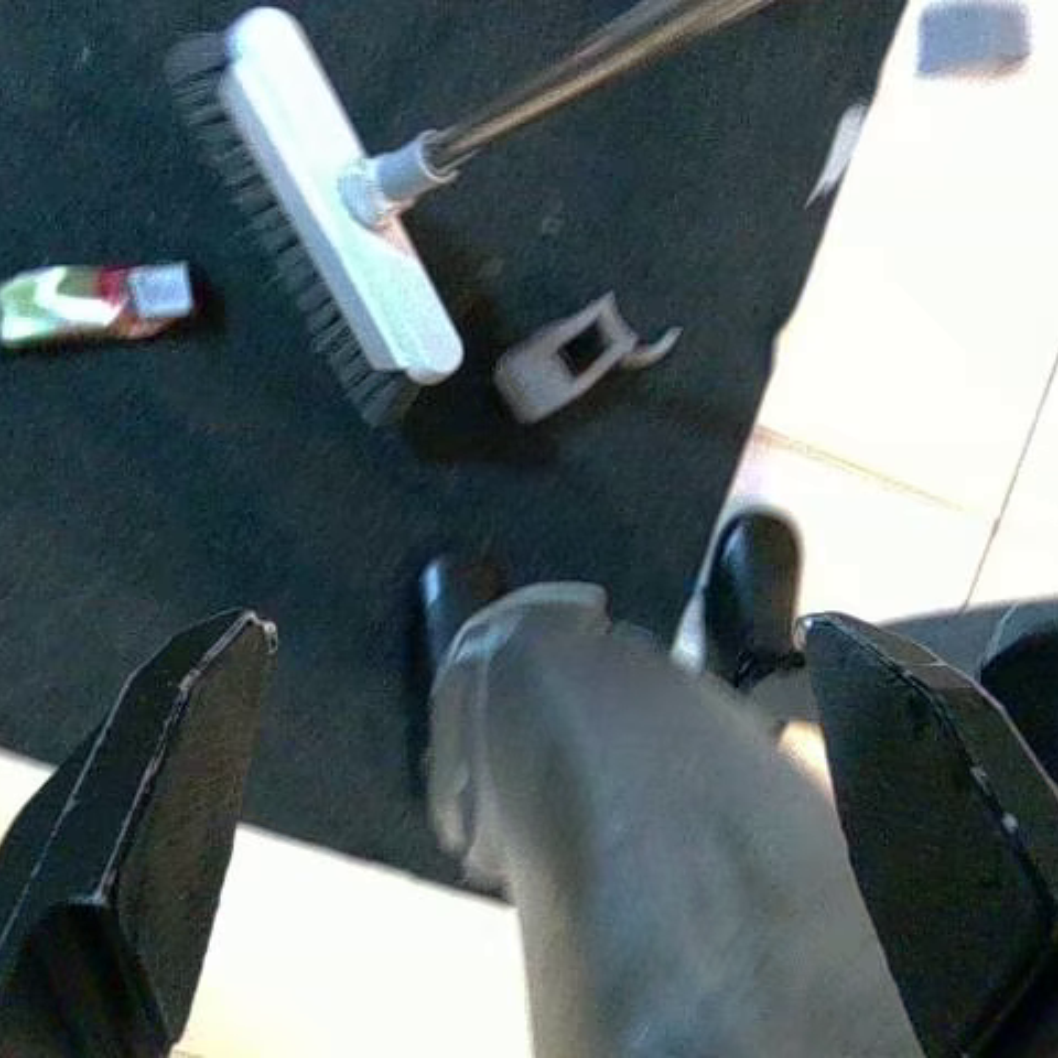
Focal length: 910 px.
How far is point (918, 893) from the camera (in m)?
0.083
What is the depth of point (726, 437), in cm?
68.4
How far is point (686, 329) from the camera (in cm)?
67.2
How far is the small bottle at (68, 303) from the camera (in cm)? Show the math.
True size ≈ 4.7 cm
Edges: (66, 267), (71, 339)
Size in pixels = sqrt((71 - 66)^2 + (339 - 267)^2) = 72 px
Distance = focal length * true size / size in pixels = 910 * 4.7 / 72 = 59.4 cm
